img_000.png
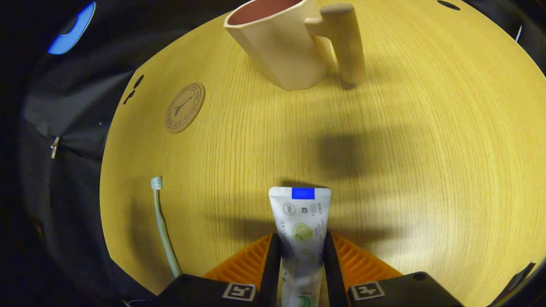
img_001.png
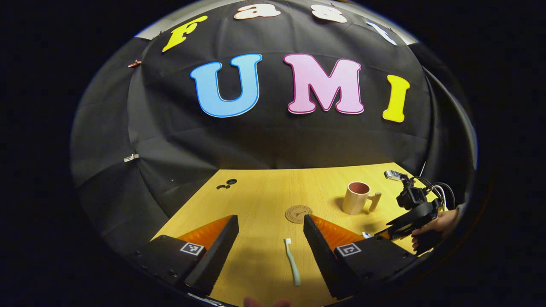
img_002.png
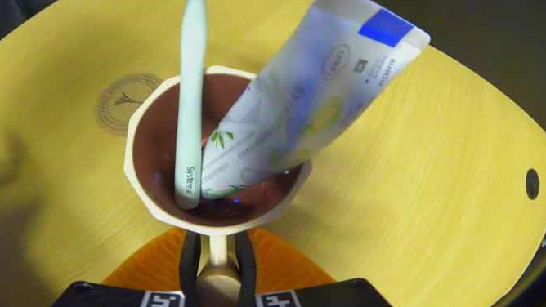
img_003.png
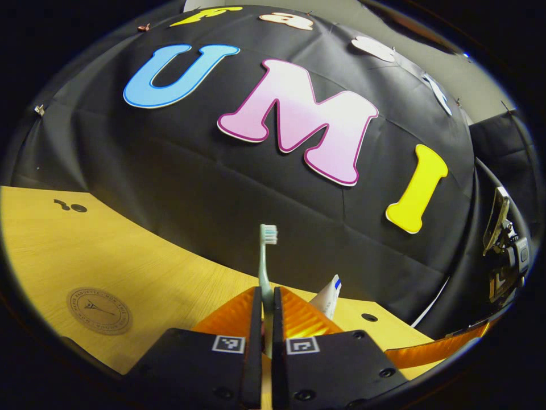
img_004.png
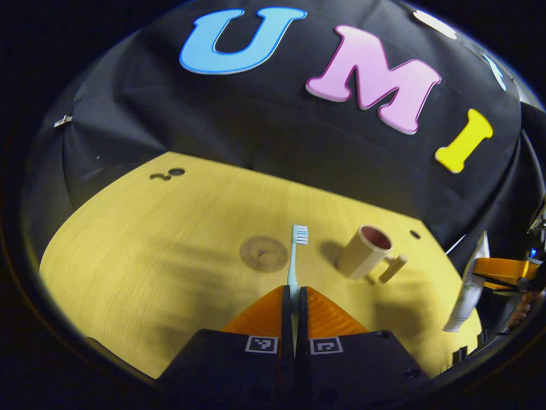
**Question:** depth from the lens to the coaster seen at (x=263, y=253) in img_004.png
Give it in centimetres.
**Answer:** 33.5 centimeters

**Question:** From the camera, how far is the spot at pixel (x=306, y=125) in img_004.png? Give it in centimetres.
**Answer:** 47.2 centimeters

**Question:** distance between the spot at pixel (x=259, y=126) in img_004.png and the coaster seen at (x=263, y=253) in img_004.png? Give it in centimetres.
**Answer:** 40.3 centimeters

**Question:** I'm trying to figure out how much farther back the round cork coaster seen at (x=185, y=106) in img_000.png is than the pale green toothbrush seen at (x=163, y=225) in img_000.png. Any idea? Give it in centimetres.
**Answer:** 5.1 centimeters

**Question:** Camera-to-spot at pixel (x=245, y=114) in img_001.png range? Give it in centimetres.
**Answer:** 56.2 centimeters

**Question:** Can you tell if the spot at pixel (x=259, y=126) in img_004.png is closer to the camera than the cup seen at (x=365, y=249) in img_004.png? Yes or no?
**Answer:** no

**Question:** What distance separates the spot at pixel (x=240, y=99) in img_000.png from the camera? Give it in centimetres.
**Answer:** 23.4 centimeters

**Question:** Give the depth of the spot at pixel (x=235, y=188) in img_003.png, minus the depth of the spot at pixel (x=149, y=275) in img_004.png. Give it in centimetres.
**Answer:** 18.4 centimeters

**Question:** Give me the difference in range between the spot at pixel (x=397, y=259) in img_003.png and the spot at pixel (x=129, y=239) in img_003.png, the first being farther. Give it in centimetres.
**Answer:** 12.9 centimeters

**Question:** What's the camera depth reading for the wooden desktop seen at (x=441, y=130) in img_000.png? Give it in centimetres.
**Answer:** 12.7 centimeters

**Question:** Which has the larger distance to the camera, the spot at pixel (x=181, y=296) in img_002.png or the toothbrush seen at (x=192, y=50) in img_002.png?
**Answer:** the toothbrush seen at (x=192, y=50) in img_002.png

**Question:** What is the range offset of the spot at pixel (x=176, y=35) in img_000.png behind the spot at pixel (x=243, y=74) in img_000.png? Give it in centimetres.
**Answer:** 18.4 centimeters

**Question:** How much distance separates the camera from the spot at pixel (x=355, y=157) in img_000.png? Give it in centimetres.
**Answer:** 15.6 centimeters

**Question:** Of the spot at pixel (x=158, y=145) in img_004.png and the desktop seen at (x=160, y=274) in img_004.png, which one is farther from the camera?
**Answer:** the spot at pixel (x=158, y=145) in img_004.png

